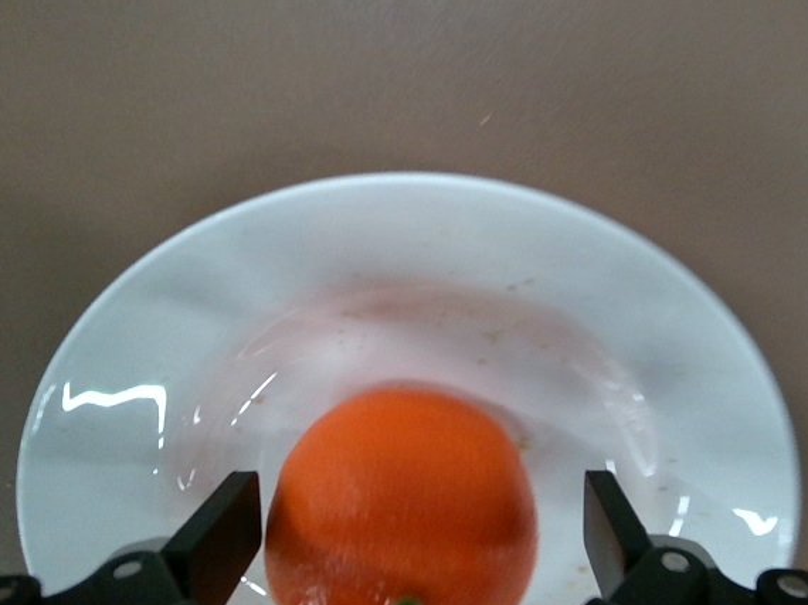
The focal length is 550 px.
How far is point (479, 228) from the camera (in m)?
0.146
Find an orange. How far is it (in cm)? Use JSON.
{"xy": [404, 509], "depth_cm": 13.4}
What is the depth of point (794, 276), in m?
0.178
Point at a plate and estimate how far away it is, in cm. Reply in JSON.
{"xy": [492, 291], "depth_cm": 16.1}
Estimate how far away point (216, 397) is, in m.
0.172
